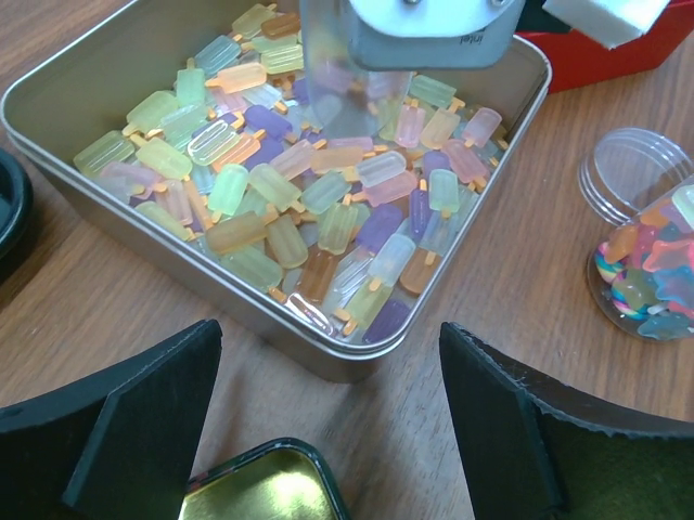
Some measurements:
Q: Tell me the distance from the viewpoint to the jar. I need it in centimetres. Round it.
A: ~20 cm
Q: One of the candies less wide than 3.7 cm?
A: yes
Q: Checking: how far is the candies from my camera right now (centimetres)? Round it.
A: ~22 cm
